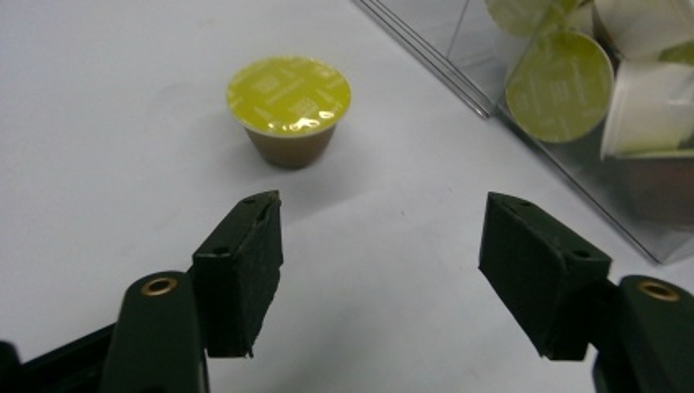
For this image, determine the depth of point [264, 164].
a) 351 mm b) 232 mm
b
Is point [280, 172] less than 300 mm out from the lens?
a) Yes b) No
a
